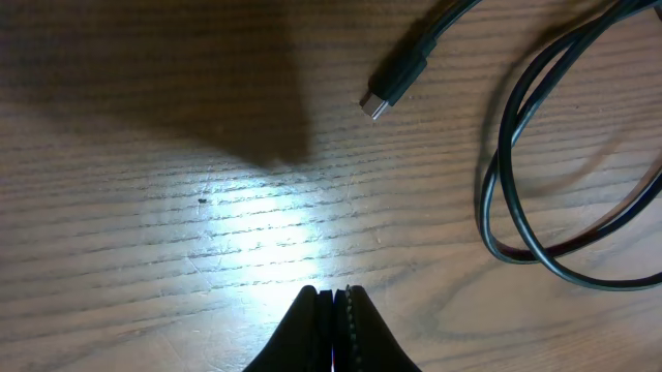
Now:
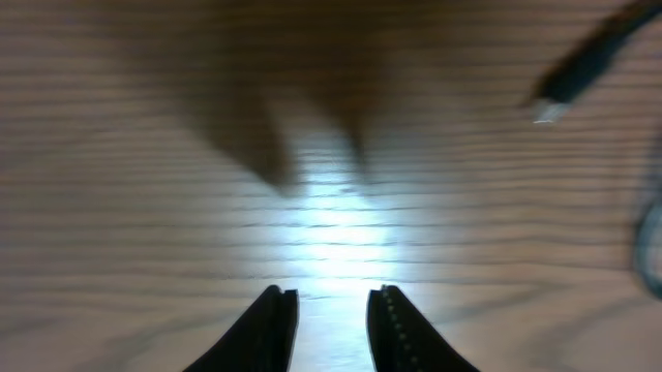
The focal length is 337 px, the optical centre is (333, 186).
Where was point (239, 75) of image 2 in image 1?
[56, 88]
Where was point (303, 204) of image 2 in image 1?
[159, 217]
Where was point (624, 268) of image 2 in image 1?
[475, 240]
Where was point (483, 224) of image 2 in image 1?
[346, 216]
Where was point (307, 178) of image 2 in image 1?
[158, 190]
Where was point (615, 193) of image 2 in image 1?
[456, 176]
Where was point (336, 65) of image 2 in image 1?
[166, 73]
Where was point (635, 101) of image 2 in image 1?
[455, 95]
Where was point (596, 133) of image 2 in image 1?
[429, 124]
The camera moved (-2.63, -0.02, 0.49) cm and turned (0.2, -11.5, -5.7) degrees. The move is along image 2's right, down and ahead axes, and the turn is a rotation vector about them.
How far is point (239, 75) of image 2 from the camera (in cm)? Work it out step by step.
Same point in image 1: (56, 88)
Lens distortion: small
Corrected for the turn = (56, 88) rotated by (-0.2, 11.5, 5.7) degrees = (164, 81)
Parallax in x = 164 − 239 = -75 px
Pixels from centre = 164 − 333 = -169 px
Depth = (focal length × move right − pixels from centre × move ahead) ÷ parallax = (337 × (-2.63) − (-169) × 0.49) ÷ (-75) = (-886.31 − (-82.81)) ÷ (-75) = -803.5 ÷ (-75) = 10.7 cm
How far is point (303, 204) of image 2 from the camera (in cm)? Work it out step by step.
Same point in image 1: (159, 217)
Lens distortion: small
Corrected for the turn = (159, 217) rotated by (-0.2, 11.5, 5.7) degrees = (235, 203)
Parallax in x = 235 − 303 = -68 px
Pixels from centre = 235 − 333 = -98 px
Depth = (focal length × move right − pixels from centre × move ahead) ÷ parallax = (337 × (-2.63) − (-98) × 0.49) ÷ (-68) = (-886.31 − (-48.02)) ÷ (-68) = -838.29 ÷ (-68) = 12.3 cm
